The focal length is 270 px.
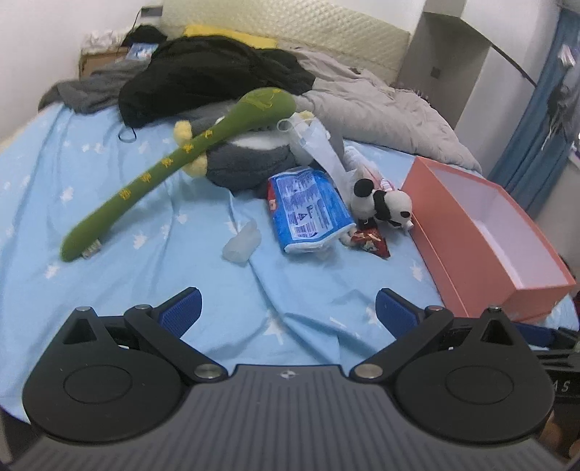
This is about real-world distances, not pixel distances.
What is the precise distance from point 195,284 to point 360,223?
0.928 feet

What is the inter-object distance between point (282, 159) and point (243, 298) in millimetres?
248

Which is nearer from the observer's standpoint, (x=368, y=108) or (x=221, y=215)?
(x=221, y=215)

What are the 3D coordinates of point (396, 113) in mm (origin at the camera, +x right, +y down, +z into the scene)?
(341, -365, 766)

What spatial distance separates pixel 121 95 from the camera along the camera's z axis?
537 millimetres

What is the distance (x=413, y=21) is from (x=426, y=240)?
6.791 ft

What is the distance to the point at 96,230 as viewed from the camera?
27.8 cm

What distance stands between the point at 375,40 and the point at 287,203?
1869 millimetres

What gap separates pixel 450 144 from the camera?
3.104 ft

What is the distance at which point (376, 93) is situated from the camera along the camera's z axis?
3.158 feet

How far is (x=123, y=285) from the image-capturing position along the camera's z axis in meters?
0.259

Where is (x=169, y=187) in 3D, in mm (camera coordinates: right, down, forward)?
(-195, -65, 409)

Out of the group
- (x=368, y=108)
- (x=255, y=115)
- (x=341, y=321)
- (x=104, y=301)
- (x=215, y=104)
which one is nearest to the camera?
(x=104, y=301)

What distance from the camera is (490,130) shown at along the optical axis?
168.4 centimetres

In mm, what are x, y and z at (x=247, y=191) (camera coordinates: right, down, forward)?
(-69, -60, 442)

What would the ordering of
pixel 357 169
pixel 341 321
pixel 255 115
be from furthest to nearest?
pixel 357 169
pixel 255 115
pixel 341 321

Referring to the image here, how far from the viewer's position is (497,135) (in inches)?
67.56

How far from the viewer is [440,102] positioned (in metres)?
1.799

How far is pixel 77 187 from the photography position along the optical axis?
1.154 ft

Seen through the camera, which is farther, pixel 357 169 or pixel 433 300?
pixel 357 169

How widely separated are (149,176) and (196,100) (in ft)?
1.099

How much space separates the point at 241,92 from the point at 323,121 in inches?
8.93

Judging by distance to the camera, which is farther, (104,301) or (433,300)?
(433,300)
